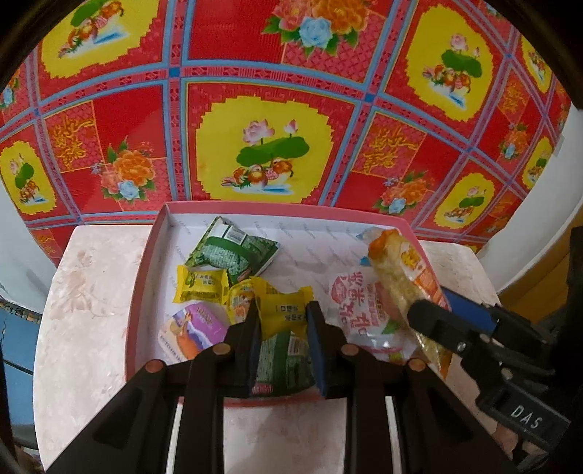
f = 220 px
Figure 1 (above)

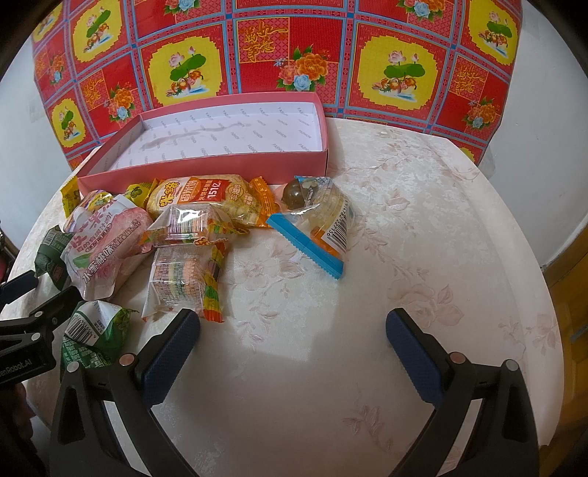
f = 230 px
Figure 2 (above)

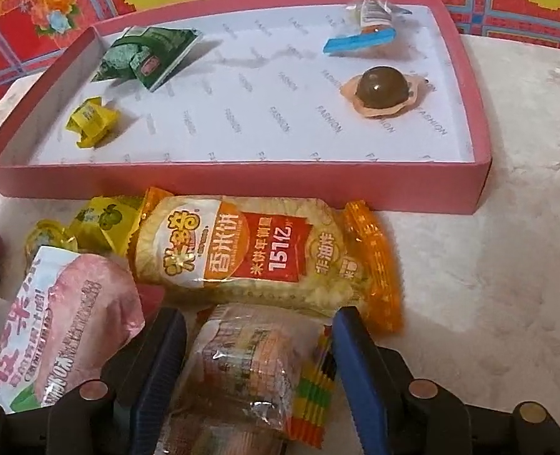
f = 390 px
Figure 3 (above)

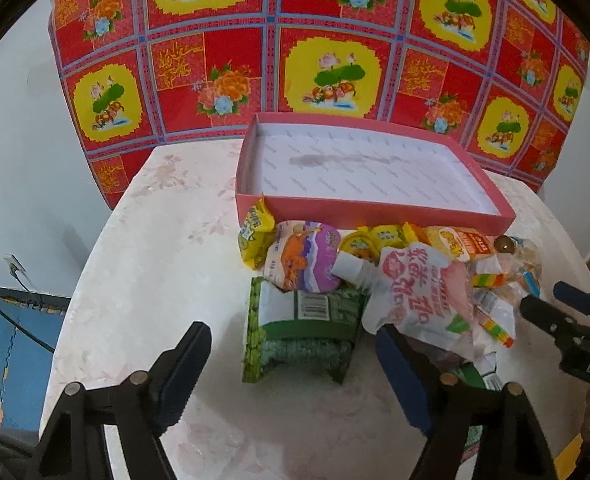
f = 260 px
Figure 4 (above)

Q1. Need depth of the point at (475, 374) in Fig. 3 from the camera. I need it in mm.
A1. 114

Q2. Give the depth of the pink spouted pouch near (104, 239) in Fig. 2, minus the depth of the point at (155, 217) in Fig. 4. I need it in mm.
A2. -93

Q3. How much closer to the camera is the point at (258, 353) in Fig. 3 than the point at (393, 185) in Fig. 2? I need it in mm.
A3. 81

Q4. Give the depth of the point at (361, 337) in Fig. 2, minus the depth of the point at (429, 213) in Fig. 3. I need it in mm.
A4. -44

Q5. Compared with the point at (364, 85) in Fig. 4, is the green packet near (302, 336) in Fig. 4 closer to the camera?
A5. yes

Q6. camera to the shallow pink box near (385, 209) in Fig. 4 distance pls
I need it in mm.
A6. 182

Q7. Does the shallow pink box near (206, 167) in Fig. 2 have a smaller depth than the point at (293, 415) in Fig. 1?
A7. no

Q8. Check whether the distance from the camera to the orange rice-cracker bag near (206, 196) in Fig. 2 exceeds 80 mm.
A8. yes

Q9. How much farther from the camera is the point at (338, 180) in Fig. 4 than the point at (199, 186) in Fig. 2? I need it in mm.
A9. 101

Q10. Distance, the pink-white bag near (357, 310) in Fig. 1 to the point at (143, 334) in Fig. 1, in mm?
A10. 169

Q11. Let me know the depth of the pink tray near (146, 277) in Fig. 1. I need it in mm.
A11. 156

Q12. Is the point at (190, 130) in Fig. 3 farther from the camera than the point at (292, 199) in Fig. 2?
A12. yes

